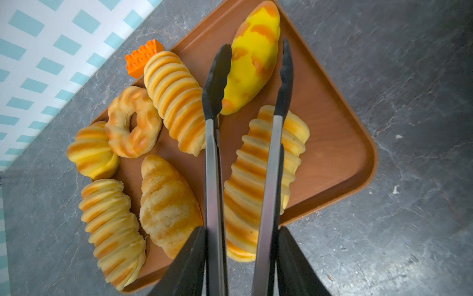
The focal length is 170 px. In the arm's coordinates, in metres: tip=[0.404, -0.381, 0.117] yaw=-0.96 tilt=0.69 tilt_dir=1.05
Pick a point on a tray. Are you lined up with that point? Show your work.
Tray: at (337, 169)
Going straight down, the gripper lands at: (238, 238)
Offset right in the picture ≈ 0.073 m
Offset up in the picture ≈ 0.036 m
Picture right, in the arm's axes = (cos(yaw), sin(yaw)) = (cos(-0.96), sin(-0.96)) = (0.574, -0.819)
Picture up, in the arm's axes = (-sin(yaw), cos(yaw)) = (0.819, 0.574)
Move = offset right · picture right + offset up · picture up = 0.073 · (0.574, -0.819) + 0.036 · (0.819, 0.574) = (0.071, -0.039) m
Goal = tip + move = (0.404, -0.381) + (0.071, -0.039) = (0.475, -0.420) m
Distance to move = √(0.071² + (-0.039)²) = 0.081 m
Lined up (within 0.02 m)? 0.081 ≥ 0.02, so no
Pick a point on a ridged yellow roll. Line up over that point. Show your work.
Ridged yellow roll: at (117, 239)
Going straight down, the gripper lands at: (238, 238)
Offset right in the picture ≈ -0.197 m
Offset up in the picture ≈ -0.049 m
Picture right, in the arm's axes = (cos(yaw), sin(yaw)) = (cos(-0.96), sin(-0.96)) = (0.574, -0.819)
Picture up, in the arm's axes = (-sin(yaw), cos(yaw)) = (0.819, 0.574)
Move = offset right · picture right + offset up · picture up = -0.197 · (0.574, -0.819) + (-0.049) · (0.819, 0.574) = (-0.153, 0.133) m
Goal = tip + move = (0.404, -0.381) + (-0.153, 0.133) = (0.251, -0.248) m
Distance to move = √((-0.153)² + 0.133²) = 0.203 m
Lined up already (within 0.02 m)? 0.203 ≥ 0.02, so no
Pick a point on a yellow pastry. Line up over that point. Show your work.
Yellow pastry: at (96, 160)
Going straight down, the gripper lands at: (238, 238)
Offset right in the picture ≈ -0.257 m
Offset up in the picture ≈ 0.049 m
Picture right, in the arm's axes = (cos(yaw), sin(yaw)) = (cos(-0.96), sin(-0.96)) = (0.574, -0.819)
Picture up, in the arm's axes = (-sin(yaw), cos(yaw)) = (0.819, 0.574)
Move = offset right · picture right + offset up · picture up = -0.257 · (0.574, -0.819) + 0.049 · (0.819, 0.574) = (-0.107, 0.239) m
Goal = tip + move = (0.404, -0.381) + (-0.107, 0.239) = (0.297, -0.142) m
Distance to move = √((-0.107)² + 0.239²) = 0.262 m
Lined up already (within 0.02 m)? 0.262 ≥ 0.02, so no
